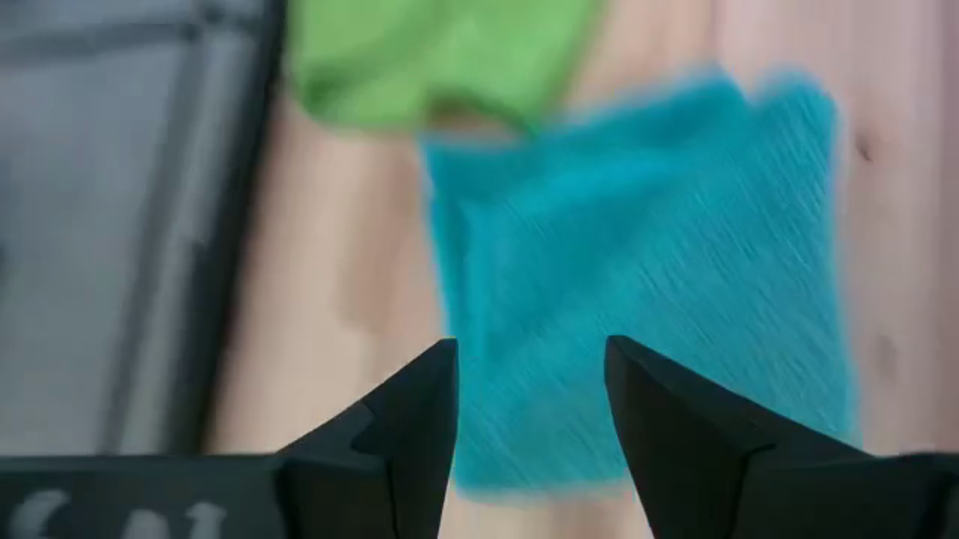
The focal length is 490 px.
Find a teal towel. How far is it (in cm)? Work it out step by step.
Pixel: (637, 225)
Edge pixels: (445, 299), (833, 264)
Size in the image = √((833 − 445)² + (299 − 264)²) = 390 px
Physical size ≈ 15.6 cm
Depth = focal length × physical size ÷ size in the image = 490 × 15.6 ÷ 390 = 19.6 cm
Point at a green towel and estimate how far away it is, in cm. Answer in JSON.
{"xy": [397, 60], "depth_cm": 26.8}
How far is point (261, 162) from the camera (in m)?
0.289
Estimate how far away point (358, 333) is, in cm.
25.1
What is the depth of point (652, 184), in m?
0.202
